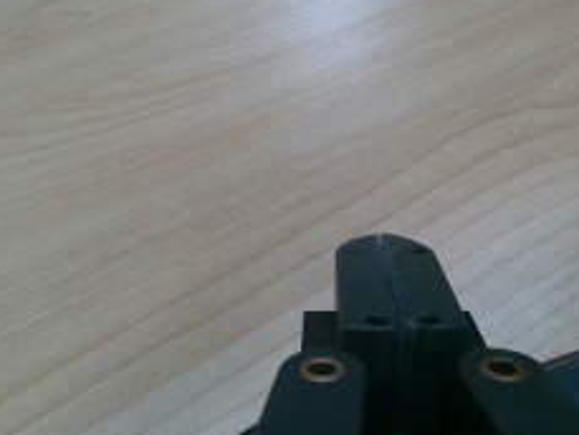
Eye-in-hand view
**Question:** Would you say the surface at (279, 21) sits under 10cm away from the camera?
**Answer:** Nope

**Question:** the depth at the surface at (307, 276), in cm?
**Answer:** 17cm

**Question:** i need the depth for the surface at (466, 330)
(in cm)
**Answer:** 8cm

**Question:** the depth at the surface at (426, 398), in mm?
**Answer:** 78mm

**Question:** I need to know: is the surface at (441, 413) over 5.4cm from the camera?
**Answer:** Yep

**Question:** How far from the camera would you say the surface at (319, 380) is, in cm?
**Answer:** 7cm

